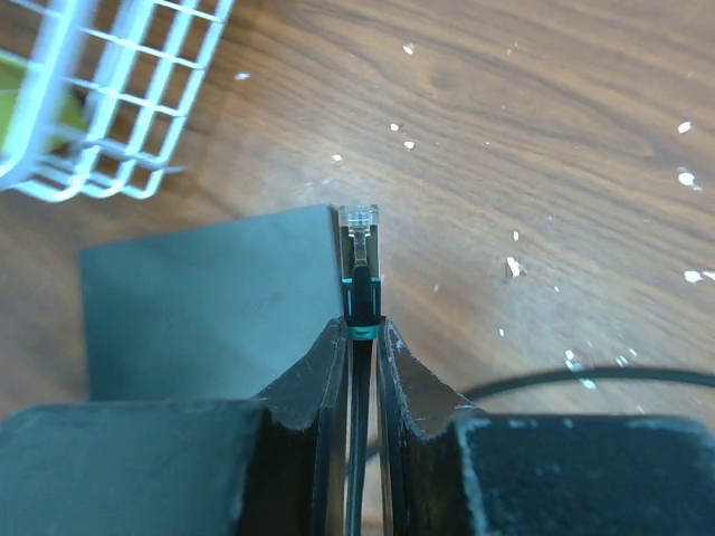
Can you tell if pixel 361,273 is closer to the camera than pixel 40,225? -> yes
How far is pixel 661,306 from me, looking through this camera (centimetres)? -> From the lens, pixel 661,306 is about 21.9 centimeters away.
Pixel 141,68 nearer to the lens than pixel 527,168? -> no
Estimate how far pixel 361,273 lies from pixel 279,235 in the physical scene. In centimetres, please. -> The 3D distance between pixel 279,235 and pixel 361,273 comes to 11.6 centimeters.
Depth of pixel 279,235 from the viewer (centimetres)? -> The z-distance from the camera to pixel 279,235 is 23.5 centimeters.
distance camera pixel 678,147
In centimetres, please. -> The depth of pixel 678,147 is 22.1 centimeters.
